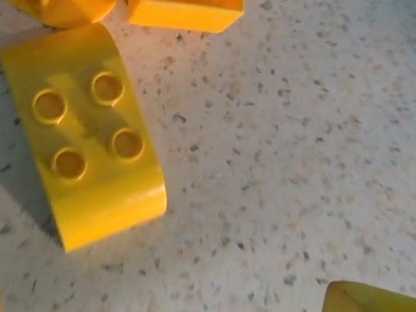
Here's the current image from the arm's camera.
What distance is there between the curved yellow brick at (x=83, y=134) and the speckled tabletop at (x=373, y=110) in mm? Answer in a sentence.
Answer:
I get 111 mm.
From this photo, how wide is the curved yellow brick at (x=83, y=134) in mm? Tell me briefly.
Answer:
Best guess: 31 mm.
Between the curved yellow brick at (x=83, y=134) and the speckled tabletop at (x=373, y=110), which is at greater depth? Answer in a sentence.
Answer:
The speckled tabletop, it's more distant.
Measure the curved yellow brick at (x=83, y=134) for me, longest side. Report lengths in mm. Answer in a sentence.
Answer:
I'd say 59 mm.
